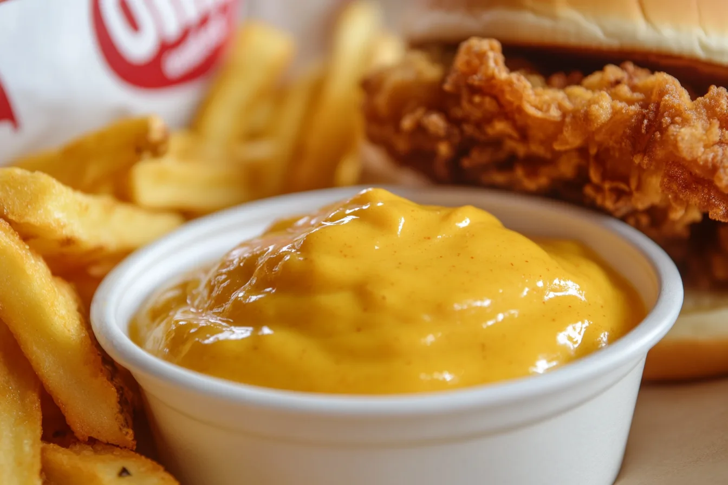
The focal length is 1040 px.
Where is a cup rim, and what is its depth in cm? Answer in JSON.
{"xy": [391, 402], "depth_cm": 11.2}
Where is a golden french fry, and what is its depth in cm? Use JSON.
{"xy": [102, 155], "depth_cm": 15.8}
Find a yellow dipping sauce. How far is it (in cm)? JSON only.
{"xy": [390, 302], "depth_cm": 12.4}
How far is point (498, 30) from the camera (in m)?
0.157
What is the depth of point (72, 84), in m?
0.180
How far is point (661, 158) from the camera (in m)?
0.135
